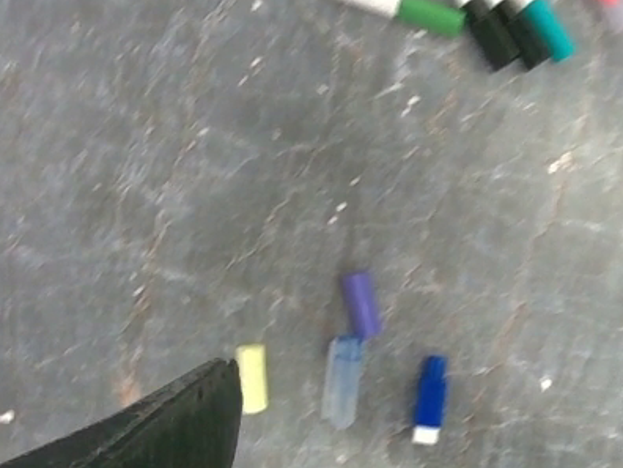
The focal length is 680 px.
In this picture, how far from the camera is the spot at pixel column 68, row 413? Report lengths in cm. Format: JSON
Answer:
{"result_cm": 34.0}
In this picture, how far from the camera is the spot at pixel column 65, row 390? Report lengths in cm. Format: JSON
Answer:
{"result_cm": 34.1}
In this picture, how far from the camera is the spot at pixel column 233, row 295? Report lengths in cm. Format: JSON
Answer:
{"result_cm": 33.3}
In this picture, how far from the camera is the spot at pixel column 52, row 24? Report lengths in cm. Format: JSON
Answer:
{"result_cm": 34.3}
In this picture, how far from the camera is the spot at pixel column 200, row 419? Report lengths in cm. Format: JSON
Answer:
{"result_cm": 12.7}
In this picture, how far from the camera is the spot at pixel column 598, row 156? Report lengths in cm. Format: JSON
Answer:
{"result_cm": 31.7}
